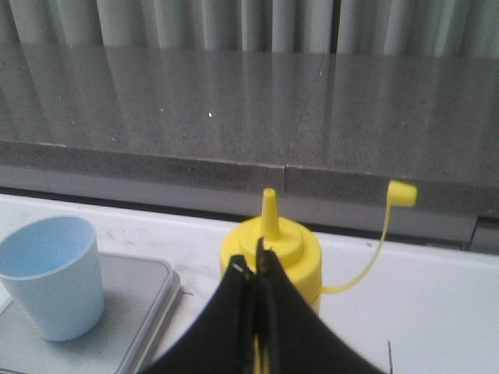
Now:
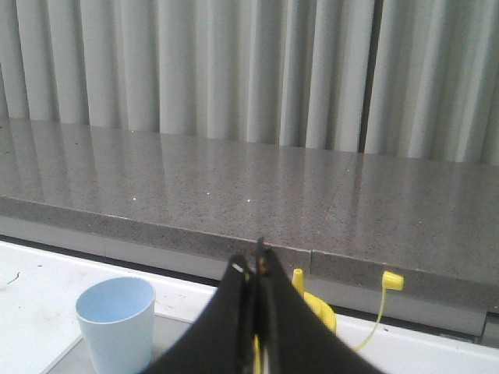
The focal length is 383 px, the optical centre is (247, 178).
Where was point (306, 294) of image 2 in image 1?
[281, 220]
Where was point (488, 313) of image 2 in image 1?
[479, 218]
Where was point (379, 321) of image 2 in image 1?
[361, 235]
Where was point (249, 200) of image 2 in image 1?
[210, 114]
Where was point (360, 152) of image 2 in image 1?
[332, 53]
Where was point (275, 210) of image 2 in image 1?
[241, 124]
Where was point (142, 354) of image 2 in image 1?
[88, 305]
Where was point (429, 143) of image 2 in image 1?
[407, 38]
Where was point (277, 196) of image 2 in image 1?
[242, 108]
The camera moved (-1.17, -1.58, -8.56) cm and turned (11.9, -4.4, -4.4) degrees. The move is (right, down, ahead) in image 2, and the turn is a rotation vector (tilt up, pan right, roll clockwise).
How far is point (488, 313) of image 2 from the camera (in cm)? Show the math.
Match in image 1: (479, 218)
Lens distortion: small
Without the rotation = (479, 218) rotated by (-11.9, 4.4, 4.4) degrees = (527, 327)
Disparity in x = 527 - 488 = 39 px
Pixels from centre = 527 - 247 = 280 px
Depth = (focal length * move right - pixels from centre * move ahead) / disparity = (383 * (-1.17) - 280 * (-8.56)) / 39 = (-448.11 - (-2396.8)) / 39 = 1948.69 / 39 = 50.0 cm
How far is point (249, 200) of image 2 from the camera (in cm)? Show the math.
Match in image 1: (210, 114)
Lens distortion: small
Without the rotation = (210, 114) rotated by (-11.9, 4.4, 4.4) degrees = (242, 193)
Disparity in x = 242 - 249 = -7 px, too small to triangulate
Estimated depth ~ 71.4 cm
